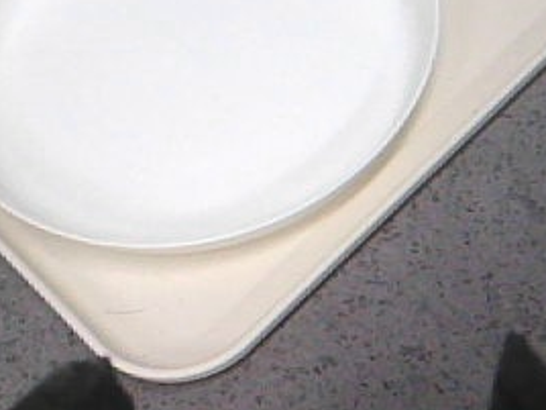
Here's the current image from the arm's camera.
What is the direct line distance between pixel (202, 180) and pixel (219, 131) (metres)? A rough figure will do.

around 0.02 m

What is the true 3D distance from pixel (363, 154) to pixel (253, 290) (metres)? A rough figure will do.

around 0.06 m

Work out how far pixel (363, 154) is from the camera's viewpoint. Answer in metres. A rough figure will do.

around 0.34 m

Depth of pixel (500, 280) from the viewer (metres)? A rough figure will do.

around 0.31 m

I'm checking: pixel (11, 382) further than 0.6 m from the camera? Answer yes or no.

no

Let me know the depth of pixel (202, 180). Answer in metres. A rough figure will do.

around 0.35 m

